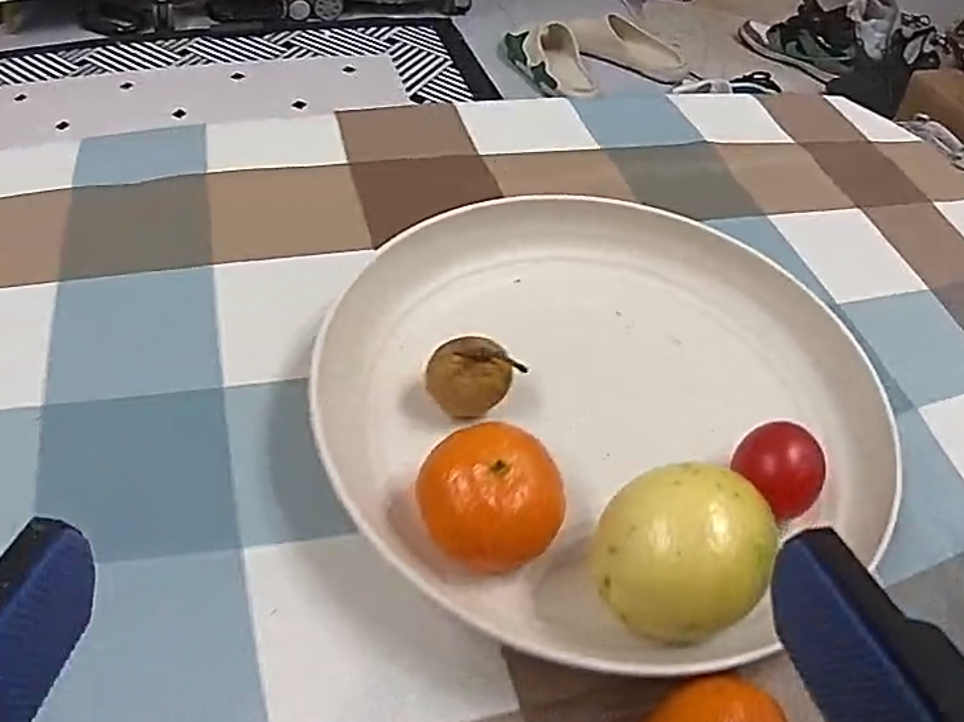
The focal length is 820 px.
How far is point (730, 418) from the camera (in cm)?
32.6
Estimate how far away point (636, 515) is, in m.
0.232
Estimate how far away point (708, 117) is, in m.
0.531
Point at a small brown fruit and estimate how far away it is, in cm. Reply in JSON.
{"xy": [470, 374], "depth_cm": 30.2}
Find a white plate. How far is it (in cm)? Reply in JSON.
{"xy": [586, 273], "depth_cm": 38.1}
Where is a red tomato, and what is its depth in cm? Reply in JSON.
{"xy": [778, 467], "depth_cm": 27.0}
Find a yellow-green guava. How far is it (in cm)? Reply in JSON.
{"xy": [685, 553], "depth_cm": 22.1}
